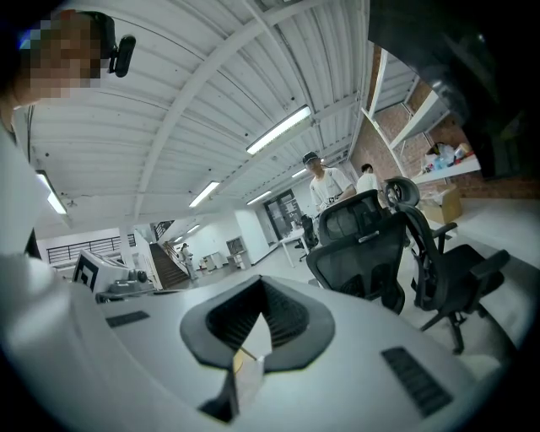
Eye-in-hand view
- The black chair at 362,245 — depth (m)? Digits only.
= 0.44
- what is distance of point 147,182 to the camera
Use m. Digits only.
= 1.81
- Which of point 351,229 and point 287,200 is at the front, depth-wise?
= point 351,229
- How far off is point 269,190 from whoever took this picture (m)? Digits only.
= 4.95
- What's the z-distance of point 151,189 from the camera (m)? Digits only.
= 2.26
